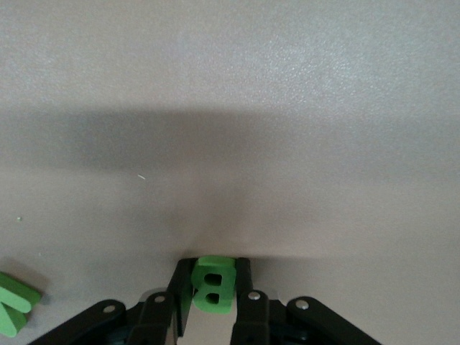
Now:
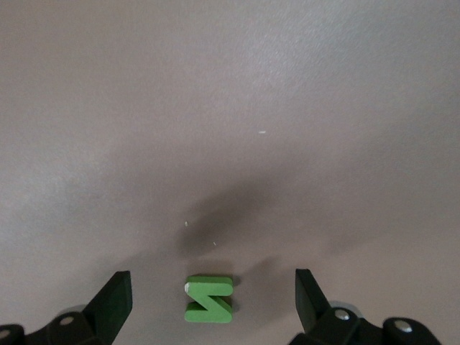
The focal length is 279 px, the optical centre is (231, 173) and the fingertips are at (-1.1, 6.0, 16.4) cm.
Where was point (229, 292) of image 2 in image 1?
[25, 310]
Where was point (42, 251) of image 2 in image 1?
out of view
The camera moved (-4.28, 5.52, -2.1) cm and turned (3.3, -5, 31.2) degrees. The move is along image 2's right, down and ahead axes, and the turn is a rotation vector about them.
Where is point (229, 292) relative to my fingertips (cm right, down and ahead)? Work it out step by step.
In image 1: (25, 310)
Lens distortion: small
Corrected for the turn = (25, 310) rotated by (-3.3, 5, -31.2) degrees = (154, 404)
Shift in y = 404 − 292 = 112 px
Pixels from centre = 404 − 173 = 231 px
Depth = (focal length × move down − pixels from centre × move ahead) ÷ shift = (279 × 5.52 − 231 × (-2.1)) ÷ 112 = (1540.08 − (-485.1)) ÷ 112 = 2025.18 ÷ 112 = 18.1 cm
Right of the camera = (x − centre x) × depth ÷ focal length = (229 − 231) × 18.1 ÷ 279 = -0.1 cm
Down from the camera = (y − centre y) × depth ÷ focal length = (292 − 173) × 18.1 ÷ 279 = 7.7 cm
Offset = (right, down, depth) − fingertips = (-0.1, 7.7, 18.1) − (-1.1, 6.0, 16.4) = (1.0, 1.7, 1.7) cm
Between the fingers? no
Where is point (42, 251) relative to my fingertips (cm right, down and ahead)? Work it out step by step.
In image 1: out of view, so can't triangulate
Depth ≈ 18.2 cm
Right of the camera ≈ -12.5 cm
Down from the camera ≈ 5.1 cm
Offset = (right, down, depth) − fingertips = (-12.5, 5.1, 18.2) − (-1.1, 6.0, 16.4) = (-11.4, -0.9, 1.8) cm
Between the fingers? no
